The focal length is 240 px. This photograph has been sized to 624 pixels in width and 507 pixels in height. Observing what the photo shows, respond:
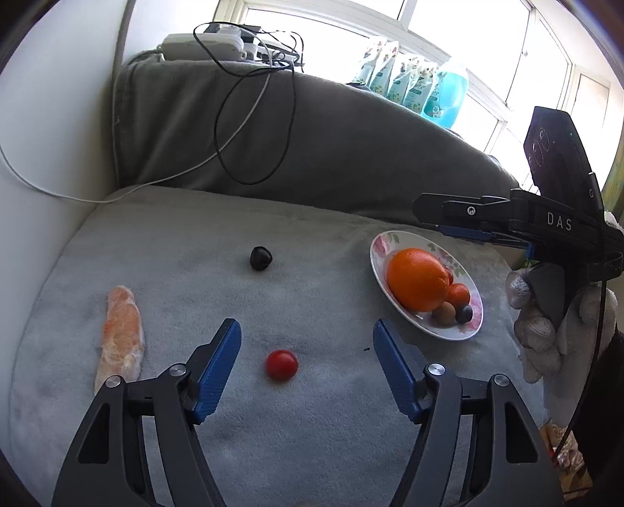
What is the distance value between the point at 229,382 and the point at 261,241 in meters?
0.164

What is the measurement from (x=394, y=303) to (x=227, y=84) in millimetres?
323

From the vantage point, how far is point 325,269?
27.1 centimetres

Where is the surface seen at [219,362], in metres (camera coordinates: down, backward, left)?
(0.040, -0.082, 0.034)

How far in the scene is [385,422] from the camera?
154 millimetres

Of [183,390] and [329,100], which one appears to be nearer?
[183,390]

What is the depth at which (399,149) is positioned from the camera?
0.331 meters

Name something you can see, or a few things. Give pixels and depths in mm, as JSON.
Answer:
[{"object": "grey cushion", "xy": [195, 249], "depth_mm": 238}, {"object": "cherry tomato", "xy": [282, 365], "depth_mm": 164}]

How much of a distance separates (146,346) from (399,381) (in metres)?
0.180

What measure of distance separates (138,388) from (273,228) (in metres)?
0.253

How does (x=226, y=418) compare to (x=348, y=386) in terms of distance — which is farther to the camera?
(x=348, y=386)

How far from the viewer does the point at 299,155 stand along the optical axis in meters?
0.324

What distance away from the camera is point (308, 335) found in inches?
8.05

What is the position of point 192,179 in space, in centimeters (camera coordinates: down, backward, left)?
(-12.0, -31.9, 17.4)

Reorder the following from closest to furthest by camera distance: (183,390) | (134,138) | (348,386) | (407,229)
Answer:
1. (183,390)
2. (348,386)
3. (134,138)
4. (407,229)

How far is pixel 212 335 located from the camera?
0.179 m

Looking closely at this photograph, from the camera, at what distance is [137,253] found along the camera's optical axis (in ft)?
0.686

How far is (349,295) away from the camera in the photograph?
252mm
